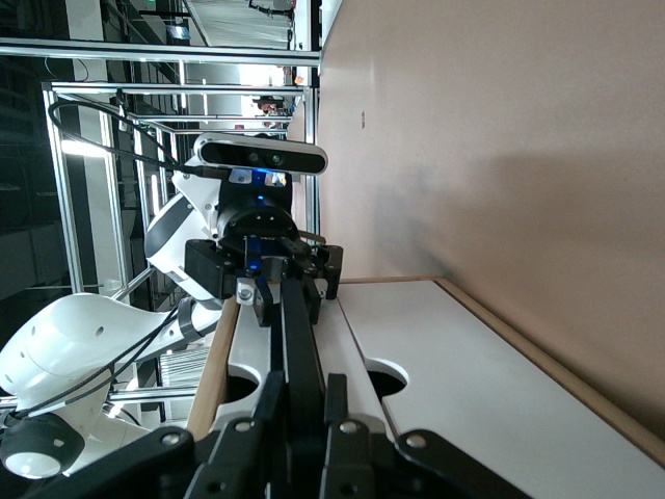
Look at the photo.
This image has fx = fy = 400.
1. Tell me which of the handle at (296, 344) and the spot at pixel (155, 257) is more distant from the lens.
spot at pixel (155, 257)
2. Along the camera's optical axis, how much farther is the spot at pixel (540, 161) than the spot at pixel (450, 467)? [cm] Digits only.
14.5
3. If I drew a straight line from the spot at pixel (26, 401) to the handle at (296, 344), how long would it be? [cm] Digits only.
48.1
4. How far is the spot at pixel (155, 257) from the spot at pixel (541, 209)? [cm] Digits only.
35.6
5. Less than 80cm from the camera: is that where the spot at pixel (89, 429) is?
yes
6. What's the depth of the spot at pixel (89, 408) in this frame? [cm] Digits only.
52.4
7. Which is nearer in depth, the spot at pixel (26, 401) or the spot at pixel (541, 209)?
spot at pixel (541, 209)
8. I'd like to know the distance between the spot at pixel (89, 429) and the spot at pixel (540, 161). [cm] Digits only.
60.8
